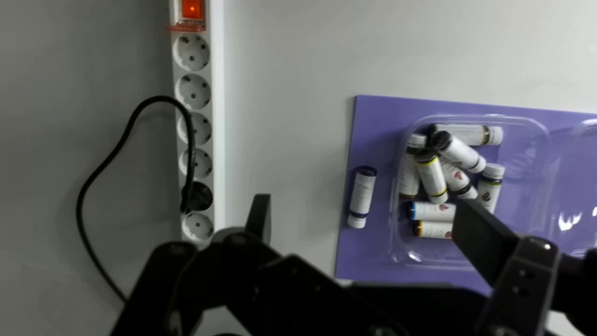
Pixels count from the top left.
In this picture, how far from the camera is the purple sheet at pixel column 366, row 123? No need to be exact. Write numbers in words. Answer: Sixteen inches.
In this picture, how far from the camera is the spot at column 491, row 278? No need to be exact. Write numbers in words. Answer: Five inches.
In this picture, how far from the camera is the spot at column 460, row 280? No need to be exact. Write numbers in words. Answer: Nineteen inches.
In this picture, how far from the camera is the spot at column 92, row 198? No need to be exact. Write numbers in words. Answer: Nineteen inches.
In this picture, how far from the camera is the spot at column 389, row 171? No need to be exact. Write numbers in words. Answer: Seventeen inches.
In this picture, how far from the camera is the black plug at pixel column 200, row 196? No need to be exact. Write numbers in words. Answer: Seventeen inches.
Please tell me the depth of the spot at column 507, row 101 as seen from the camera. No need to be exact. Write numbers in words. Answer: Sixteen inches.
